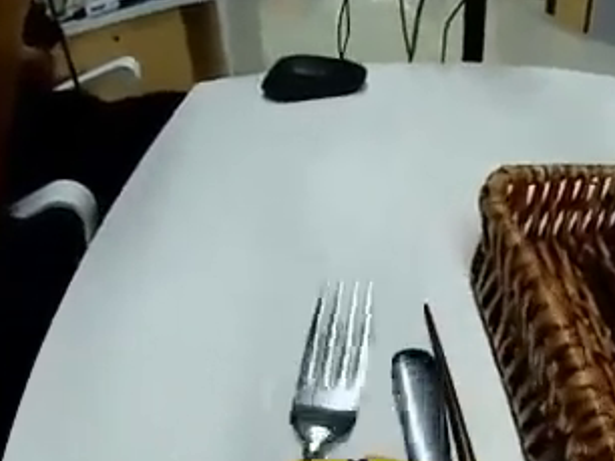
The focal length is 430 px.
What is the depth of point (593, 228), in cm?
20.3
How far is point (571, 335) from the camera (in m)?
0.113
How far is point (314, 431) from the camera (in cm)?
14.5
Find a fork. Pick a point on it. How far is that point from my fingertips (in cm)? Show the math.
Where the fingertips would meet: at (385, 440), depth ≈ 12.8 cm
Fork: at (334, 363), depth ≈ 16.7 cm
Forward = object depth - fingertip depth = 16.7 - 12.8 = 3.9 cm
Right of the fingertips ≈ -1.8 cm
Down from the fingertips ≈ -1.7 cm
Distance = √(forward² + right² + down²) = √(3.9² + (-1.8)² + (-1.7)²) = 4.6 cm
